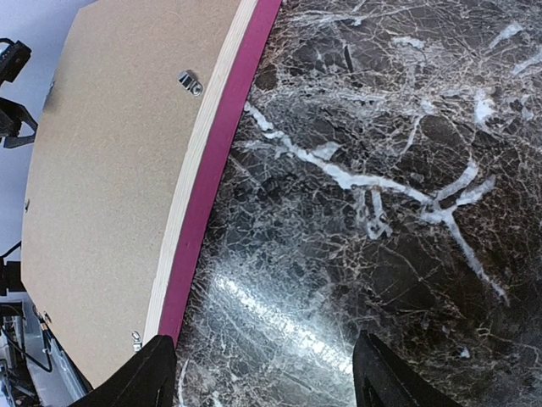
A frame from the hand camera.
**How far past the fingertips, in the pointing direction, is the small metal clip at (187, 78)?
[A] 50 mm
[B] 135 mm
[C] 82 mm**
[B] 135 mm

**Tell me how to nudge the arm so it's aiming right at the small metal clip at (187, 78).
[A] right by 52 mm, then up by 86 mm
[B] left by 52 mm, then down by 86 mm
[C] left by 52 mm, then up by 86 mm
[D] right by 52 mm, then down by 86 mm**
[C] left by 52 mm, then up by 86 mm

